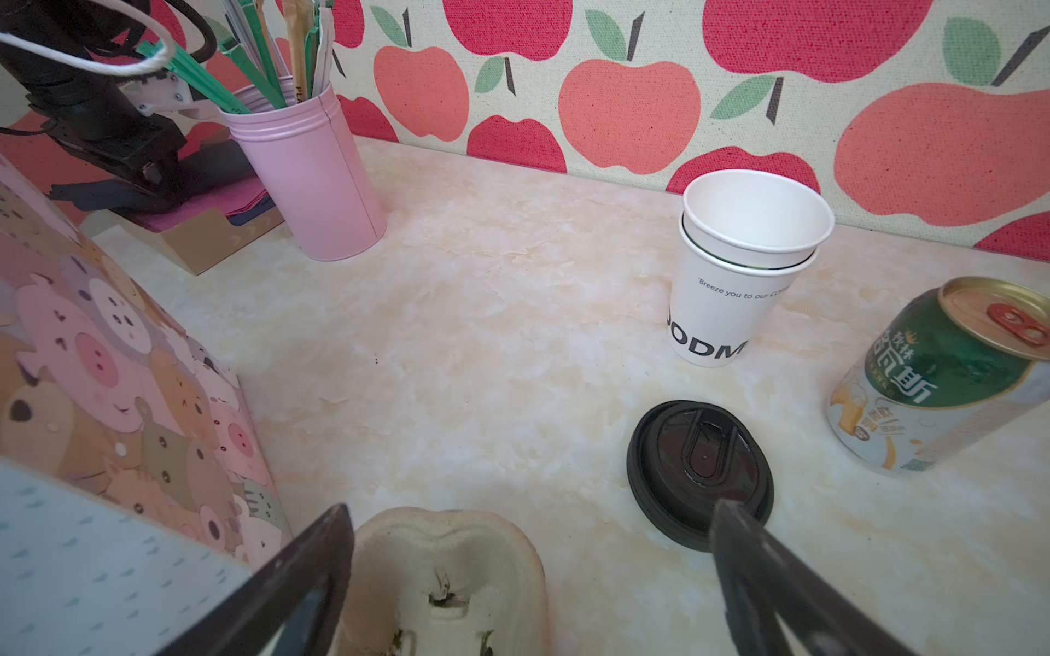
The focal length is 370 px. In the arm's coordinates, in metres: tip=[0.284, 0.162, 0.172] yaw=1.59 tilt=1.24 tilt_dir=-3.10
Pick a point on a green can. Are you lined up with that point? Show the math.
Green can: at (936, 381)
Spot straight below the gripper: (540, 593)
Error right in the picture ≈ 0.214 m
Error up in the picture ≈ 0.079 m
Picture right, in the arm's axes = (cos(yaw), sin(yaw)) = (cos(1.59), sin(1.59)) = (-0.019, 1.000)
Picture up, in the arm's axes = (-sin(yaw), cos(yaw)) = (-1.000, -0.019)
Move = error right × picture right + error up × picture up = 0.214 × (-0.019, 1.000) + 0.079 × (-1.000, -0.019) = (-0.083, 0.212) m
New position = tip + move = (0.284, 0.162) + (-0.083, 0.212) = (0.201, 0.374) m
Length of the move = √((-0.083)² + 0.212²) = 0.228 m
Lined up (within 0.02 m)? 0.228 ≥ 0.02, so no
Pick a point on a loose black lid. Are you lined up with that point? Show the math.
Loose black lid: at (698, 466)
Spot straight below the gripper: (540, 593)
Error right in the picture ≈ 0.100 m
Error up in the picture ≈ 0.067 m
Picture right, in the arm's axes = (cos(yaw), sin(yaw)) = (cos(1.59), sin(1.59)) = (-0.019, 1.000)
Picture up, in the arm's axes = (-sin(yaw), cos(yaw)) = (-1.000, -0.019)
Move = error right × picture right + error up × picture up = 0.100 × (-0.019, 1.000) + 0.067 × (-1.000, -0.019) = (-0.069, 0.099) m
New position = tip + move = (0.284, 0.162) + (-0.069, 0.099) = (0.215, 0.261) m
Length of the move = √((-0.069)² + 0.099²) = 0.121 m
Lined up (within 0.02 m)? 0.121 ≥ 0.02, so no
